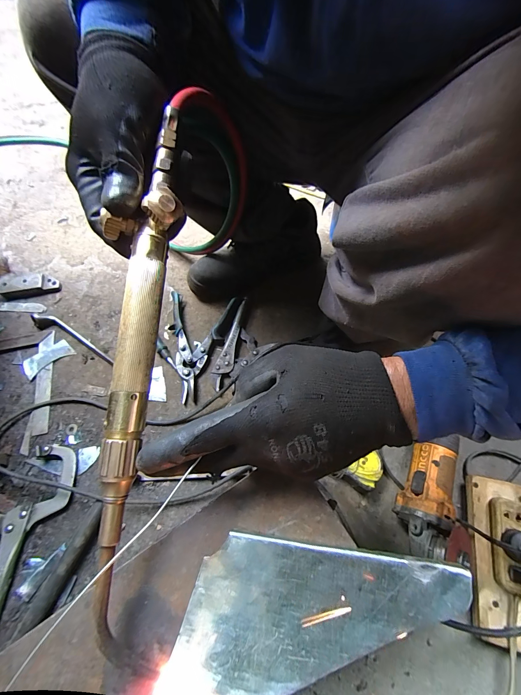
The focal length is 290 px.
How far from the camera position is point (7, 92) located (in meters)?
1.126

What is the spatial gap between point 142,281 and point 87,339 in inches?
18.37

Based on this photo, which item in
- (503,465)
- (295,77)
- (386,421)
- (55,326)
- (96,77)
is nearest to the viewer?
(386,421)

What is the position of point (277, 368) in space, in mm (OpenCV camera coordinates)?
(13, 15, 213)

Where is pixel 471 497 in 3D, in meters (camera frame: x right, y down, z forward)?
(0.323, 0.229, 0.450)

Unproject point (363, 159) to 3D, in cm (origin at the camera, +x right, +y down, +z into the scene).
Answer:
(9.9, -18.0, 28.3)

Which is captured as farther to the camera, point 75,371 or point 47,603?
point 75,371

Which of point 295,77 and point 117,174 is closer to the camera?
point 117,174

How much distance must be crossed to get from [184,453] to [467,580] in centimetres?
21.7

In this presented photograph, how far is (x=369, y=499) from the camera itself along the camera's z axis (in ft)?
1.538

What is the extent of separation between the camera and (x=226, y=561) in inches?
8.42

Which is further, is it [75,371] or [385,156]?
[75,371]

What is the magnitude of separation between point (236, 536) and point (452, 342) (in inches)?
8.14

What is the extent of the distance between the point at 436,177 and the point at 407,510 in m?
0.423

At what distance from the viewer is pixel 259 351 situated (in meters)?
0.568

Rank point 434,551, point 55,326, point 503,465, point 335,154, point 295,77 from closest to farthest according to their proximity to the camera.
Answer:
1. point 295,77
2. point 335,154
3. point 434,551
4. point 503,465
5. point 55,326

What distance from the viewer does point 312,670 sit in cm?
19.5

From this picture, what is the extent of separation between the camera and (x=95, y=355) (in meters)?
0.583

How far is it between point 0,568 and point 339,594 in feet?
1.544

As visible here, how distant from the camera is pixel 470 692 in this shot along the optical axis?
1.231 feet

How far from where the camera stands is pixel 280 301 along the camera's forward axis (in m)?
0.643

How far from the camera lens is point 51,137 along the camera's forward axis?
0.982 m

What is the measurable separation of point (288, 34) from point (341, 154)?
0.129 meters
